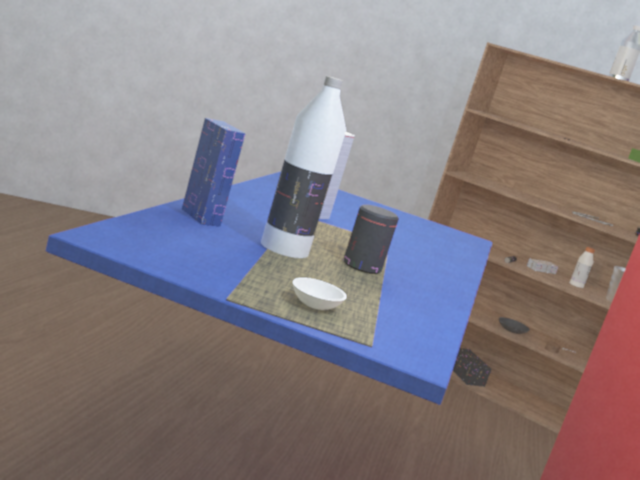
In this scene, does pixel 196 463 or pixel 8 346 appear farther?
pixel 8 346

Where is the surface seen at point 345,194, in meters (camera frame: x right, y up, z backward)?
(0.068, 0.121, -2.117)

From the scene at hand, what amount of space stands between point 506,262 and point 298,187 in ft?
5.388

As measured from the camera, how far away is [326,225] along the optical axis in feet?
5.553

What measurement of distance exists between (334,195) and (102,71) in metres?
2.069

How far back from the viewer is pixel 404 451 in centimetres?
229.3

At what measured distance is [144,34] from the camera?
3455 mm

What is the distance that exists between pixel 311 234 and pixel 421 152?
2.621m

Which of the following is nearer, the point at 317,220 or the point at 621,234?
the point at 317,220

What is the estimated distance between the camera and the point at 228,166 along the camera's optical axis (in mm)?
1411

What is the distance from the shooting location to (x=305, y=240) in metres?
1.388

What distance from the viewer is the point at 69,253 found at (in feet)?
3.732

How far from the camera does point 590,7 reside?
3.901 meters

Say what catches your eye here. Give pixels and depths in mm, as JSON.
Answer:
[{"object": "box", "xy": [213, 172], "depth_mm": 1404}, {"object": "bottle", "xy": [306, 174], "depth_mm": 1346}]

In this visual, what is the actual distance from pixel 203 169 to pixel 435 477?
1.216 m

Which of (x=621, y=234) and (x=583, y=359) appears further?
(x=583, y=359)

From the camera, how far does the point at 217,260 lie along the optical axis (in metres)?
1.254

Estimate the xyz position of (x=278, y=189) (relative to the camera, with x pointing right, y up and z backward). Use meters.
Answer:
(-0.072, 0.087, -1.378)
